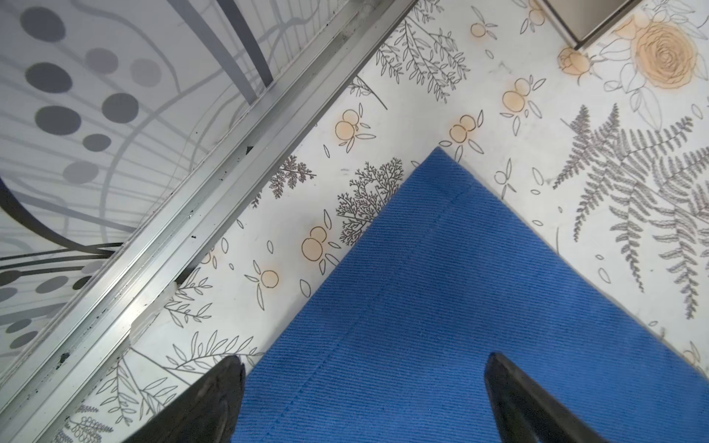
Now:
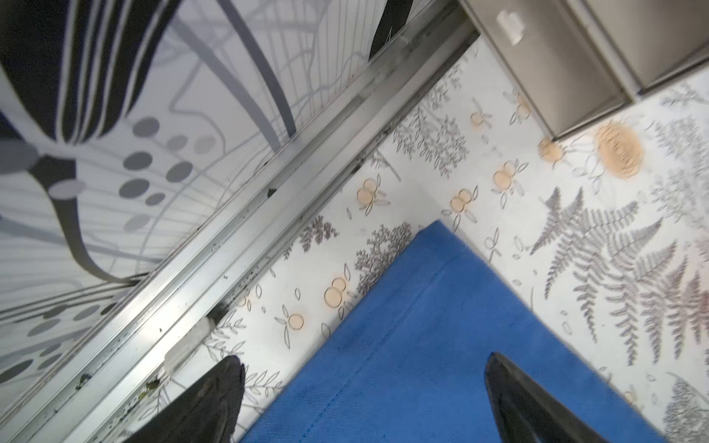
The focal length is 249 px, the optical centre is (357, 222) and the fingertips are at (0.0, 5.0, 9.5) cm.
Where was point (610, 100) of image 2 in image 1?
out of view
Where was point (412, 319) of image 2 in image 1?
[411, 271]
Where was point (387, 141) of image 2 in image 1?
[369, 65]
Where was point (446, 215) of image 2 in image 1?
[445, 147]
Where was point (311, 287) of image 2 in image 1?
[285, 238]
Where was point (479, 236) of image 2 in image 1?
[487, 169]
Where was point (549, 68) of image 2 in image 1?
out of view
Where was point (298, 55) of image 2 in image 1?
out of view
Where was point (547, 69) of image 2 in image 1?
out of view
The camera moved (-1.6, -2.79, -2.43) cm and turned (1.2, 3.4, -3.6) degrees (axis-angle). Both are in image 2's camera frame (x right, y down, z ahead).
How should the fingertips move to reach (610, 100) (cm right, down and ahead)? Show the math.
Match in image 1: out of view, so can't triangulate
Depth by eye ≈ 13.5 cm
Right of the camera ≈ 13.8 cm
Down from the camera ≈ -6.3 cm
From the fingertips = (right, down, depth) - fingertips = (13.8, -6.3, 13.5) - (0.0, 5.0, 9.5) = (13.8, -11.3, 4.0) cm
Between the fingers? no
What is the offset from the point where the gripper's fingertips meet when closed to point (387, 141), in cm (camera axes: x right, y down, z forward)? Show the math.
Match in image 1: (369, 65)
Lens distortion: small
With the camera's turn undone = (369, 65) rotated by (-1.2, -3.4, 3.6) degrees = (364, 73)
Disparity in y = 73 - 141 = -68 px
Pixels from centre = 73 - 222 = -149 px
Depth = (focal length · move down - pixels from centre · move ahead) / disparity = (249 · (-2.79) - (-149) · (-2.43)) / (-68) = (-694.71 - 362.07) / (-68) = -1056.78 / (-68) = 15.5 cm
Right of the camera ≈ 1.9 cm
Down from the camera ≈ -4.7 cm
From the fingertips = (right, down, depth) - fingertips = (1.9, -4.7, 15.5) - (0.0, 5.0, 9.5) = (1.9, -9.7, 6.0) cm
Between the fingers? no
